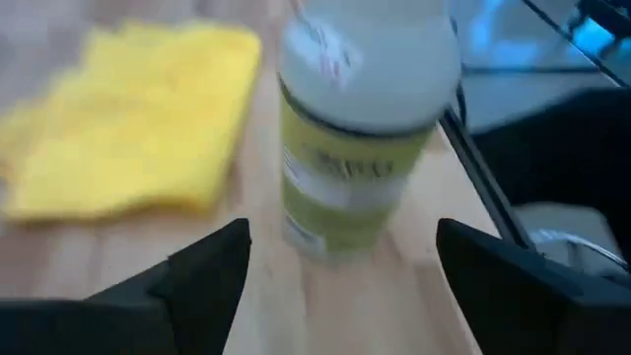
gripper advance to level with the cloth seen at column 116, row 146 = 10.9 centimeters
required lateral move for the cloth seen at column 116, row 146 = left
